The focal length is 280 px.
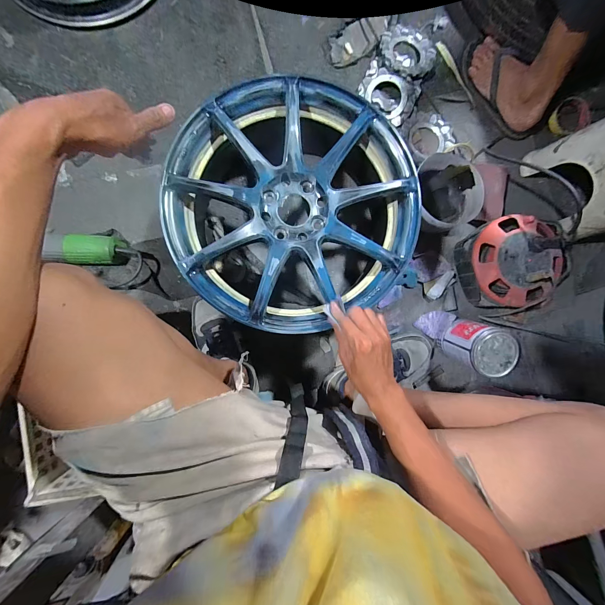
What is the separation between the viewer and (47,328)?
0.236 meters

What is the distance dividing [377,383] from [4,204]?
424 millimetres

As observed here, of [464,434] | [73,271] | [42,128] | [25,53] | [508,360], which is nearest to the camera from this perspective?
[42,128]

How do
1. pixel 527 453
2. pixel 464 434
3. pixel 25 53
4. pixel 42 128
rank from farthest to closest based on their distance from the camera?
pixel 25 53 → pixel 464 434 → pixel 527 453 → pixel 42 128

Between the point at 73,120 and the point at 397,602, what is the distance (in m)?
0.425

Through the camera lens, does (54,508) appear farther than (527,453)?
Yes

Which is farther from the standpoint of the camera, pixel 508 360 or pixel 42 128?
pixel 508 360

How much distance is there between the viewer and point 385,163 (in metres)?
0.521

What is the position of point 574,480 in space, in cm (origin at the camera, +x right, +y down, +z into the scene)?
(30.3, 19.8, 31.7)

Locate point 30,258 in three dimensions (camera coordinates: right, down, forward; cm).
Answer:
(-20.5, -3.3, 21.5)

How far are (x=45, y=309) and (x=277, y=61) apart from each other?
0.739 meters

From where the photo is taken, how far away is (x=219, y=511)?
0.967 feet

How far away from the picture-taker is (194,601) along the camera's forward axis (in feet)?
0.600

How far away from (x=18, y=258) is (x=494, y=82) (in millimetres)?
904

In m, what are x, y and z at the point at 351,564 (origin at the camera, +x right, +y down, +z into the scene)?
(0.033, 0.176, 0.191)

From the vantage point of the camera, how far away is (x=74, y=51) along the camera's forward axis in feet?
2.133

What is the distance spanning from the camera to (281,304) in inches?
26.07

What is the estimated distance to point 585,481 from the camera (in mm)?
313

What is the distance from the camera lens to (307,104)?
0.511 m

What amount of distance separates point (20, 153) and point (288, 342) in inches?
21.71

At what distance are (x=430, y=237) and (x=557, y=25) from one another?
1.390 feet

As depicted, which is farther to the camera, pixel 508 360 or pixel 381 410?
pixel 508 360

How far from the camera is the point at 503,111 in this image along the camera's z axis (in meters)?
0.662
